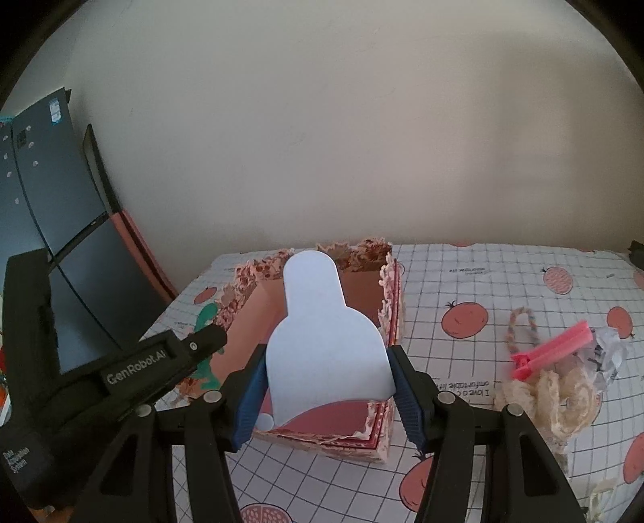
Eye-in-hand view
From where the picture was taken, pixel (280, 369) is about 10cm away.
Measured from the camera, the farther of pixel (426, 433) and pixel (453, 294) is pixel (453, 294).
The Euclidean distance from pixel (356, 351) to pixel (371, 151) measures 46cm.
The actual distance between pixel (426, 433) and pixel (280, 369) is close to 6cm.
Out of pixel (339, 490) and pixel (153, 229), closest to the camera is pixel (339, 490).
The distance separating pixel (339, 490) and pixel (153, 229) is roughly 135cm.
